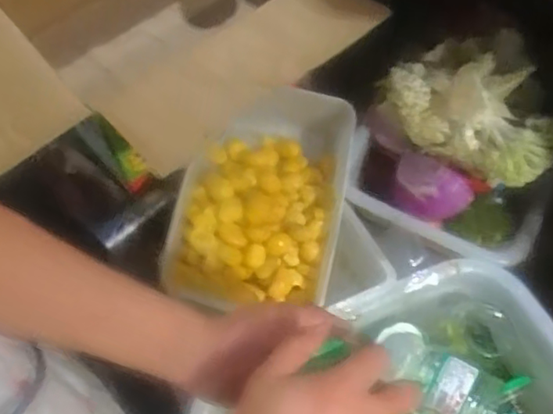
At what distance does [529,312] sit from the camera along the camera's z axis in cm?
62.6

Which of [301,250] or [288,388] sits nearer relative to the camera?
[288,388]

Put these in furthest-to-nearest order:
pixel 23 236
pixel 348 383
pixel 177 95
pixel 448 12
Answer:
pixel 448 12
pixel 177 95
pixel 23 236
pixel 348 383

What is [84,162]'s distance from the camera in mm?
790

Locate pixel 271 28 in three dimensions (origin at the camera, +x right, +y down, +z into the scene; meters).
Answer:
(-0.005, -0.202, 0.682)

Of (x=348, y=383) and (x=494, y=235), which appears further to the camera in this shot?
(x=494, y=235)

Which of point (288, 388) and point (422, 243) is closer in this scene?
point (288, 388)

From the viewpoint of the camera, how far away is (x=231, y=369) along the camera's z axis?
451 mm

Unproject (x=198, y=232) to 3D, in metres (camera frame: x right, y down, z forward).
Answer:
(-0.087, 0.028, 0.674)

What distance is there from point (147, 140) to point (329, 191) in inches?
8.86

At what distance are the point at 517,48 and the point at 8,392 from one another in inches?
23.65

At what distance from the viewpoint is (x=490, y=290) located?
640 millimetres

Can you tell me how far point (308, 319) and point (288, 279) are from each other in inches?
7.86

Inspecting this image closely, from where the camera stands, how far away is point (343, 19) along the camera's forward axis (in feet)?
2.064

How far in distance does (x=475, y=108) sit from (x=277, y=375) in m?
0.373

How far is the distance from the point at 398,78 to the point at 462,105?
0.085 m

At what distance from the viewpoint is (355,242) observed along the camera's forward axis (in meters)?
0.717

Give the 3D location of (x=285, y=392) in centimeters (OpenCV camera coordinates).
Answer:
(0.6, 12.0, 39.2)

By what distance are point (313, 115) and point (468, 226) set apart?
0.226 m

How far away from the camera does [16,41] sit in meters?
0.665

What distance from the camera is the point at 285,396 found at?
391 millimetres

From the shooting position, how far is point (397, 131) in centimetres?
75.1

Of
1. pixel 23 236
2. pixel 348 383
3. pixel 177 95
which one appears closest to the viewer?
pixel 348 383
